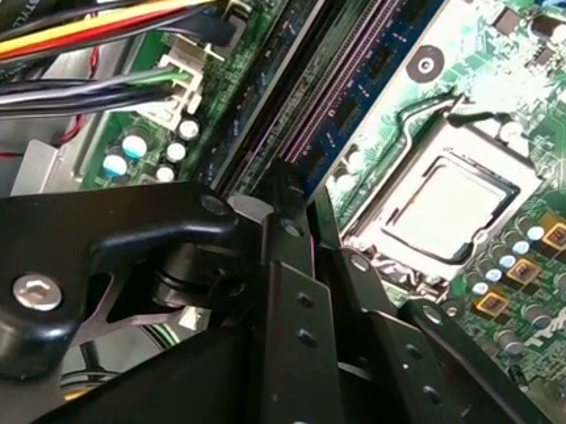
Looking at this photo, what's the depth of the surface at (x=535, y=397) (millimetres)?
249

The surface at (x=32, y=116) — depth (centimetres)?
12

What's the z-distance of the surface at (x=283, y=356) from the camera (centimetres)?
8

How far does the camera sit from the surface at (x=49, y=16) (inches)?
4

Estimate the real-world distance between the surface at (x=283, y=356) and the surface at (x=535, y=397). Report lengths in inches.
9

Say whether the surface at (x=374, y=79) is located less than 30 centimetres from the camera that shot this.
Yes

